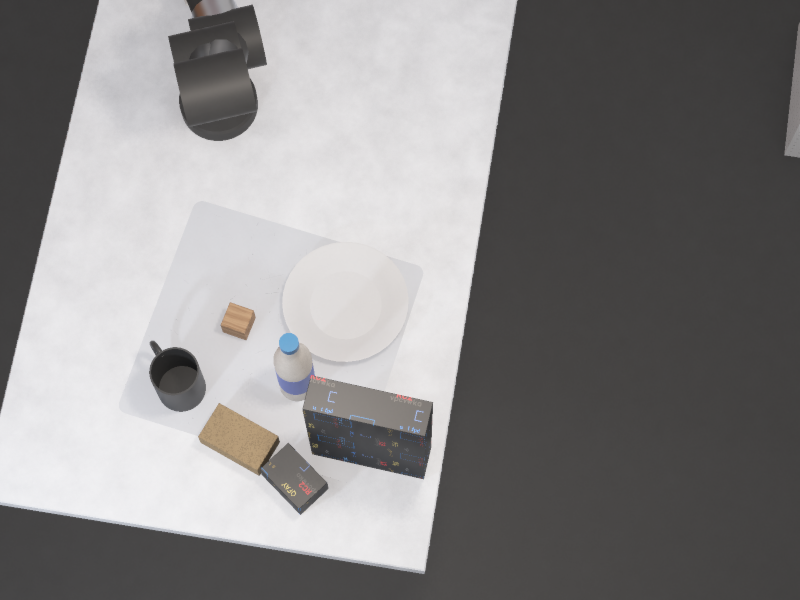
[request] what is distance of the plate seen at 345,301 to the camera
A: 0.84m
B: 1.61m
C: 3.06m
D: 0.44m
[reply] C
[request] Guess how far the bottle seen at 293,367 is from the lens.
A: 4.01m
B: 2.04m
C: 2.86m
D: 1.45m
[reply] C
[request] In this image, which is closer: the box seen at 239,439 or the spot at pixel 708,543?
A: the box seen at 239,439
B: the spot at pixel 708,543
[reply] A
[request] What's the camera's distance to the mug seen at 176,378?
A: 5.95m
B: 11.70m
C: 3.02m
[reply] C
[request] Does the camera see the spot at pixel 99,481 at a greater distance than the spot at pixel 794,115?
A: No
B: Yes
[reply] A
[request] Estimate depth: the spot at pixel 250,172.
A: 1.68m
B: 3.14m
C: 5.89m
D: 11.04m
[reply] B
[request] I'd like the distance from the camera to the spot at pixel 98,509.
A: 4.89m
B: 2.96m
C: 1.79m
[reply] B
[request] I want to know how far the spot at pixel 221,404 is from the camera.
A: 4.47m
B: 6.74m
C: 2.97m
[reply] C
